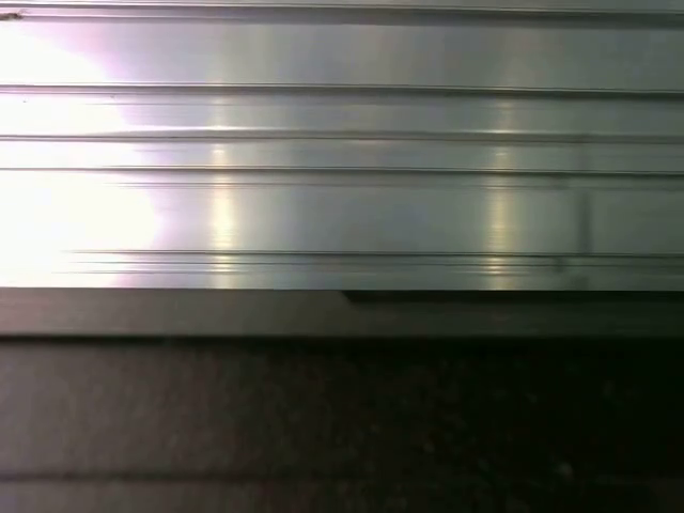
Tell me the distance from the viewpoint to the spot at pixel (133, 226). 8.3 inches.
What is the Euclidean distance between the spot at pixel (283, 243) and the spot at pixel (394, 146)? 2.8 inches.
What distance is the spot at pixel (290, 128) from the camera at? 8.0 inches.
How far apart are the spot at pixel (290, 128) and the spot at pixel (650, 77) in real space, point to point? 6.9 inches.
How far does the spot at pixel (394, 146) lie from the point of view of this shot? 7.9 inches.
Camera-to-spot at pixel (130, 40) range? 8.0 inches.
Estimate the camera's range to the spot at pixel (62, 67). 8.0 inches.
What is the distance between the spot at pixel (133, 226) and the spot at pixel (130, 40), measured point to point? 3.5 inches.
